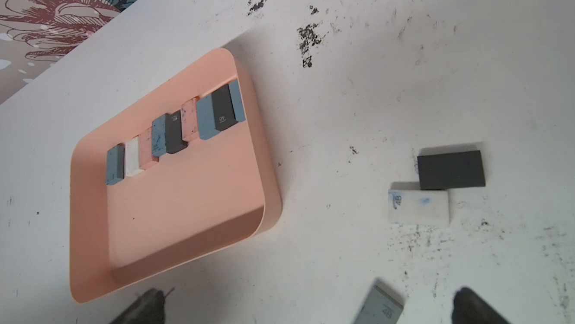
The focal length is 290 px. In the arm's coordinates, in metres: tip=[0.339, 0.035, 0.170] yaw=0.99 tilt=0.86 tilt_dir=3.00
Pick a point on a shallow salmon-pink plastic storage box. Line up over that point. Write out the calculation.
Shallow salmon-pink plastic storage box: at (203, 201)
Spot straight below the gripper: (398, 262)
Error right in the picture ≈ -0.205 m
Error up in the picture ≈ 0.051 m
Picture right, in the arm's axes = (cos(yaw), sin(yaw)) = (cos(0.99), sin(0.99)) = (0.549, 0.836)
Picture up, in the arm's axes = (-sin(yaw), cos(yaw)) = (-0.836, 0.549)
Move = error right × picture right + error up × picture up = -0.205 × (0.549, 0.836) + 0.051 × (-0.836, 0.549) = (-0.155, -0.143) m
Goal = tip + move = (0.339, 0.035) + (-0.155, -0.143) = (0.184, -0.108) m
Length of the move = √((-0.155)² + (-0.143)²) = 0.211 m
Lined up already (within 0.02 m)? 0.211 ≥ 0.02, so no
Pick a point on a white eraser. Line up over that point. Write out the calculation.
White eraser: at (416, 206)
Spot straight below the gripper: (398, 262)
Error right in the picture ≈ 0.018 m
Error up in the picture ≈ 0.038 m
Picture right, in the arm's axes = (cos(yaw), sin(yaw)) = (cos(0.99), sin(0.99)) = (0.549, 0.836)
Picture up, in the arm's axes = (-sin(yaw), cos(yaw)) = (-0.836, 0.549)
Move = error right × picture right + error up × picture up = 0.018 × (0.549, 0.836) + 0.038 × (-0.836, 0.549) = (-0.022, 0.036) m
Goal = tip + move = (0.339, 0.035) + (-0.022, 0.036) = (0.317, 0.071) m
Length of the move = √((-0.022)² + 0.036²) = 0.042 m
Lined up already (within 0.02 m)? 0.042 ≥ 0.02, so no
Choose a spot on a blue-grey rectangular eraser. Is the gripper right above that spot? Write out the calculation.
Blue-grey rectangular eraser: at (116, 152)
Spot straight below the gripper: (398, 262)
Error right in the picture ≈ -0.355 m
Error up in the picture ≈ 0.115 m
Picture right, in the arm's axes = (cos(yaw), sin(yaw)) = (cos(0.99), sin(0.99)) = (0.549, 0.836)
Picture up, in the arm's axes = (-sin(yaw), cos(yaw)) = (-0.836, 0.549)
Move = error right × picture right + error up × picture up = -0.355 × (0.549, 0.836) + 0.115 × (-0.836, 0.549) = (-0.291, -0.234) m
Goal = tip + move = (0.339, 0.035) + (-0.291, -0.234) = (0.048, -0.199) m
Length of the move = √((-0.291)² + (-0.234)²) = 0.373 m
Lined up (within 0.02 m)? 0.373 ≥ 0.02, so no
